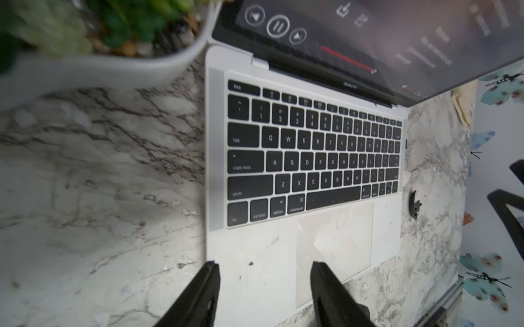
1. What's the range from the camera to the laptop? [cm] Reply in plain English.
Roughly 16.6 centimetres from the viewpoint.
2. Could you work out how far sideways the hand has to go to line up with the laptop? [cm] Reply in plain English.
Maybe 5.0 centimetres to the right.
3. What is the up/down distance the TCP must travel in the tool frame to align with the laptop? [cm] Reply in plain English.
Target offset 8.5 centimetres up.
